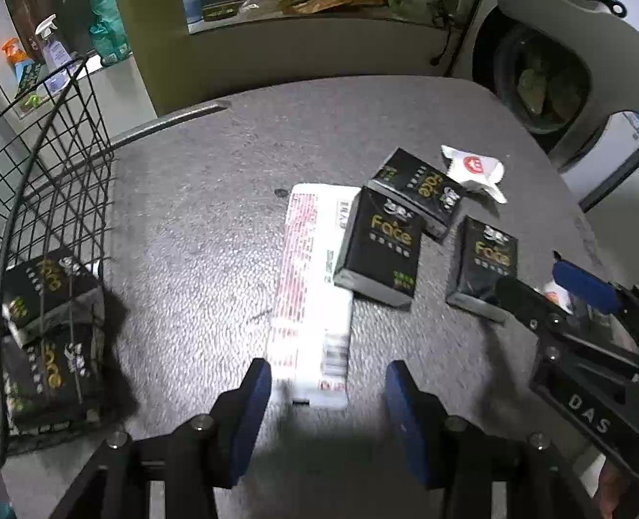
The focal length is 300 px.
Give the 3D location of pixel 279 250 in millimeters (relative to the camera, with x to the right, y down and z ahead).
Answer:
(-25, -6, 185)

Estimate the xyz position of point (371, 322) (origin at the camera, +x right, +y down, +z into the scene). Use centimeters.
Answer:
(3.0, 3.6, 16.8)

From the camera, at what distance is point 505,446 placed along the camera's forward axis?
61mm

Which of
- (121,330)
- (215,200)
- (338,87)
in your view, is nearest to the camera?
(121,330)

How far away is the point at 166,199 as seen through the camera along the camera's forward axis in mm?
199

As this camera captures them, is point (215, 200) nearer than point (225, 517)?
No

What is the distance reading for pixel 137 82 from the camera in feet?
1.819

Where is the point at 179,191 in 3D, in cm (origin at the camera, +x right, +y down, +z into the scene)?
(-10.6, -5.3, 20.3)

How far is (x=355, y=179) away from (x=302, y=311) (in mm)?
108

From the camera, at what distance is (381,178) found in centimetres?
18.5

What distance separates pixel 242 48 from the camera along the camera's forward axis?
22.90 inches

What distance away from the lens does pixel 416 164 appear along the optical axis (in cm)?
19.3

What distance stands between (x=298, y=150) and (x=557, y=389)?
0.223 m

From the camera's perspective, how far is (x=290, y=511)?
119 mm

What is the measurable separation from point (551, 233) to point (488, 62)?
0.636 metres

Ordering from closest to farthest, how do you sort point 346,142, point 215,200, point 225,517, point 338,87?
point 225,517 → point 215,200 → point 346,142 → point 338,87

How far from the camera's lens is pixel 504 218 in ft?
0.674

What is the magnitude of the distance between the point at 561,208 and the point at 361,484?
29.7 cm

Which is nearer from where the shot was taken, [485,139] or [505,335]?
[505,335]

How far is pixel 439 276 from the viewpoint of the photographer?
18.1 cm

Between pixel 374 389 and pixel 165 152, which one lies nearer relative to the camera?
pixel 374 389

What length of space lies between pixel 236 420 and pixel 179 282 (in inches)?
4.76

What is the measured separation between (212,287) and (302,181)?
97mm
